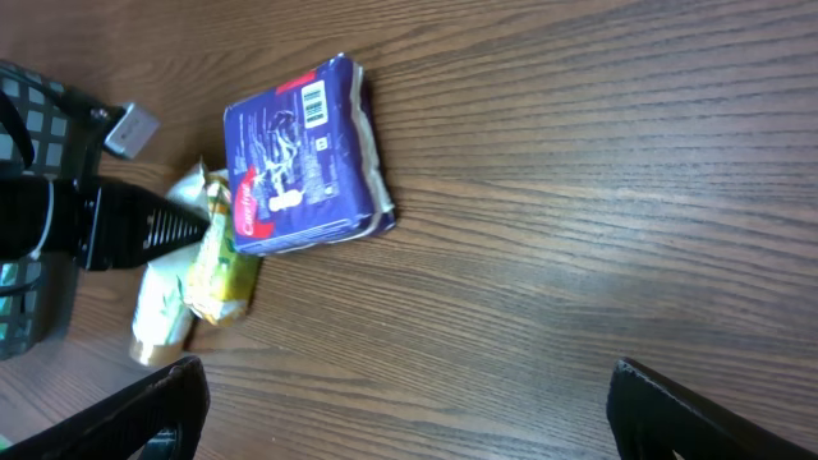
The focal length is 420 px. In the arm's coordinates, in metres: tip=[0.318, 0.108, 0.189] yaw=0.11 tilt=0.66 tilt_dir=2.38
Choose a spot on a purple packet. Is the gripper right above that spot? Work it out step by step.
Purple packet: at (311, 197)
Where the gripper would land: (541, 297)
Error right in the image: about -0.147 m
Error up in the image: about 0.069 m
Image right, in the arm's axes = (cos(yaw), sin(yaw)) = (cos(0.11), sin(0.11)) = (0.994, 0.110)
Image up, in the arm's axes = (-sin(yaw), cos(yaw)) = (-0.110, 0.994)
Move = error right * image right + error up * image up = -0.147 * (0.994, 0.110) + 0.069 * (-0.110, 0.994) = (-0.154, 0.052) m
Target = tip + move = (0.318, 0.108) + (-0.154, 0.052) = (0.164, 0.160) m
Length of the move = sqrt((-0.154)^2 + 0.052^2) = 0.163 m
Lined up (within 0.02 m)? 0.163 >= 0.02, so no
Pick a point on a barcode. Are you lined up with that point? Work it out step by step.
Barcode: at (313, 96)
Where the gripper would land: (541, 297)
Error right in the image: about -0.146 m
Error up in the image: about 0.142 m
Image right, in the arm's axes = (cos(yaw), sin(yaw)) = (cos(0.11), sin(0.11)) = (0.994, 0.110)
Image up, in the arm's axes = (-sin(yaw), cos(yaw)) = (-0.110, 0.994)
Move = error right * image right + error up * image up = -0.146 * (0.994, 0.110) + 0.142 * (-0.110, 0.994) = (-0.161, 0.125) m
Target = tip + move = (0.318, 0.108) + (-0.161, 0.125) = (0.157, 0.233) m
Length of the move = sqrt((-0.161)^2 + 0.125^2) = 0.204 m
Lined up (within 0.02 m)? 0.204 >= 0.02, so no
